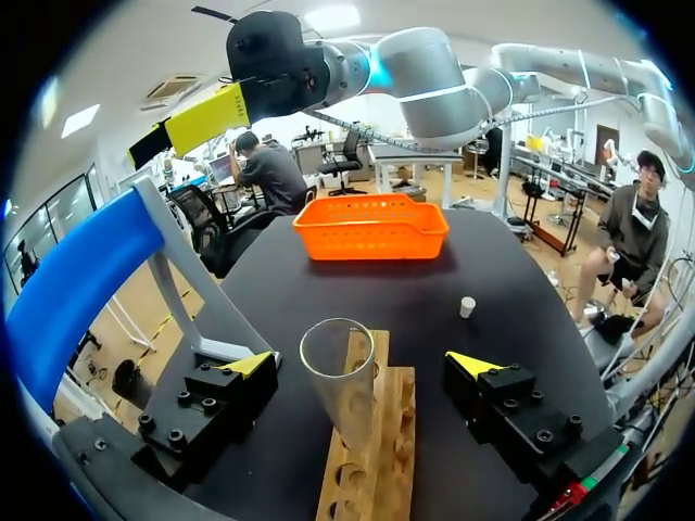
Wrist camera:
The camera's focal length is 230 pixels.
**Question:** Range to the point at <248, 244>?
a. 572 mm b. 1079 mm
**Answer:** b

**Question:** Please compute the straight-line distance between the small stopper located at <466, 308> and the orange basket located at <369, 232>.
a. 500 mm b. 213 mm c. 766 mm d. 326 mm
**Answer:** b

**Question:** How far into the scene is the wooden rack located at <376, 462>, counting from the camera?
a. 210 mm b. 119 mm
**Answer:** b

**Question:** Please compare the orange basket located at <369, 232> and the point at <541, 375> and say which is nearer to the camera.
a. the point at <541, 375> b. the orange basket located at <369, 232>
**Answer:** a

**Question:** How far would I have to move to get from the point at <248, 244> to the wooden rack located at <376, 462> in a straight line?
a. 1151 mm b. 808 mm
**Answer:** a

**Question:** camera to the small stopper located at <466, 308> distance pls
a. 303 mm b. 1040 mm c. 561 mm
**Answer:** a

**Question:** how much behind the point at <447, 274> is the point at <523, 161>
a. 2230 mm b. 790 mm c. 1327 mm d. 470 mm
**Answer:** c

